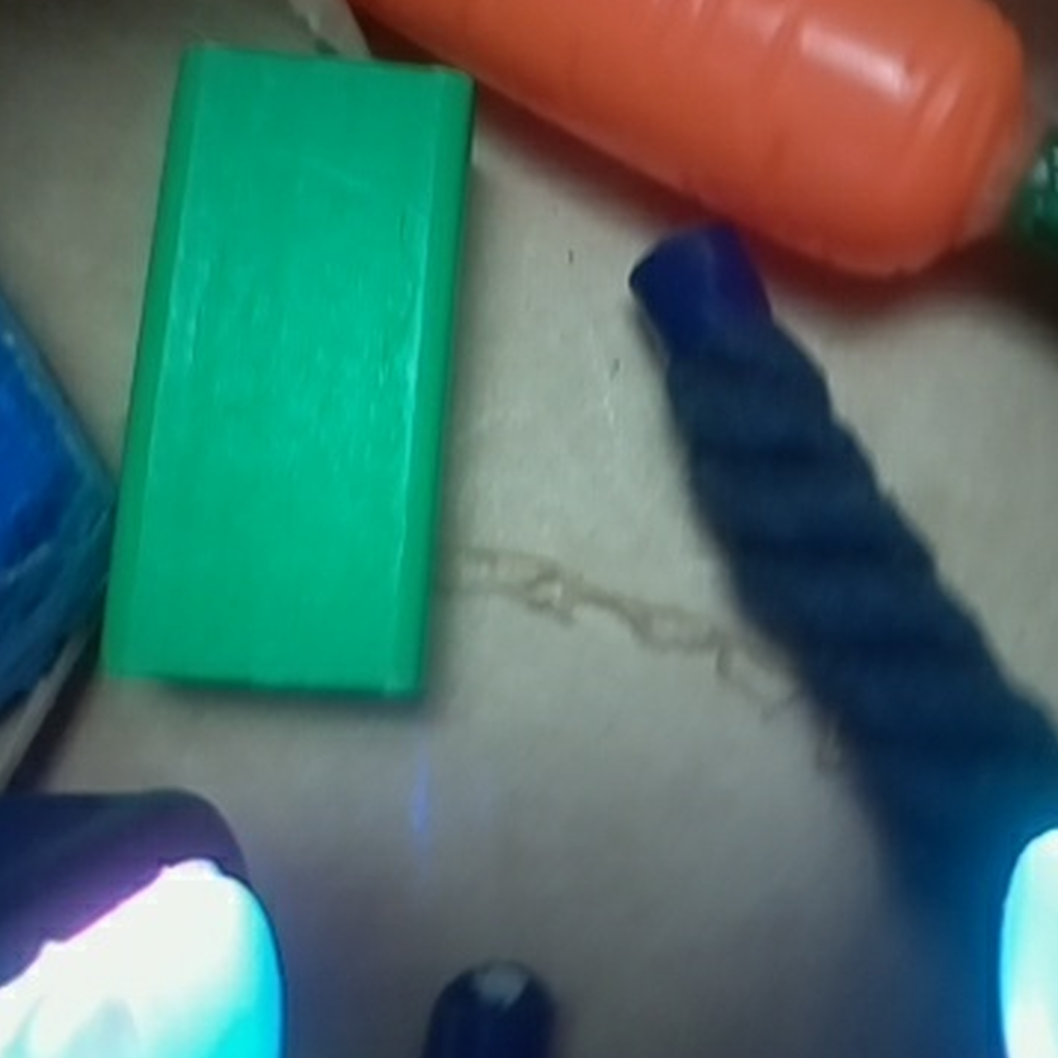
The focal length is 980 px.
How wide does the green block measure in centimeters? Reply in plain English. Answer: Around 2.8 cm across.
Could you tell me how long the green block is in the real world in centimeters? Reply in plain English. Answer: 6.1 cm, roughly.
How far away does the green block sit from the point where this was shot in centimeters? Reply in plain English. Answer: 8.8 cm.
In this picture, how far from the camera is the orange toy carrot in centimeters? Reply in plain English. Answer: 8.7 cm from the camera.
